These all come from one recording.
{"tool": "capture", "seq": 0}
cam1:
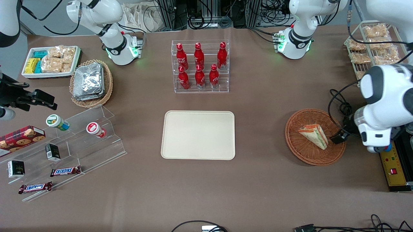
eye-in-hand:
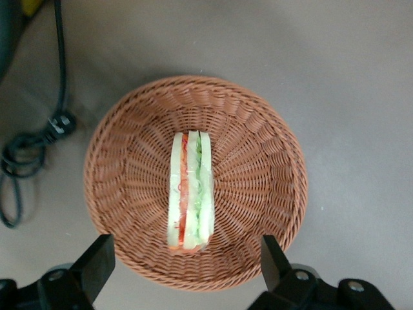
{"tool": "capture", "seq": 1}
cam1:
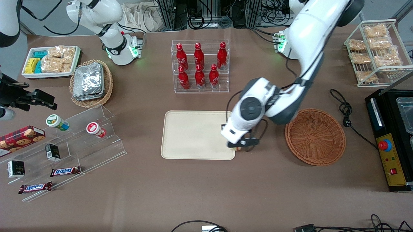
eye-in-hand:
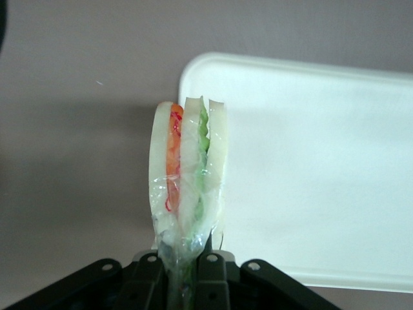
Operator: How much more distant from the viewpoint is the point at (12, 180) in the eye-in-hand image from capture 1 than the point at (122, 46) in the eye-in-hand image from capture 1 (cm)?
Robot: 4.0
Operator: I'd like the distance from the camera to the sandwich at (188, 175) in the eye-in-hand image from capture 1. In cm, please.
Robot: 13.4
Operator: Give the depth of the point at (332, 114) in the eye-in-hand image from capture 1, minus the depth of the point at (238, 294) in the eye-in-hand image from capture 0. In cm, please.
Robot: -14.2
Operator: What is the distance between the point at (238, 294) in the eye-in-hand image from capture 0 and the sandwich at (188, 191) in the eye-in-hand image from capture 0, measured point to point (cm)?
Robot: 23.5
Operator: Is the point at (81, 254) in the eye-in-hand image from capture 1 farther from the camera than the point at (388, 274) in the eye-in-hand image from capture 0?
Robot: No.
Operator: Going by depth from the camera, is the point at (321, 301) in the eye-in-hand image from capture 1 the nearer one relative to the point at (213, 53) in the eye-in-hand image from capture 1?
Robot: Yes.
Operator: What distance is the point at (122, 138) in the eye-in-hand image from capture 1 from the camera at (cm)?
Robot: 27.5
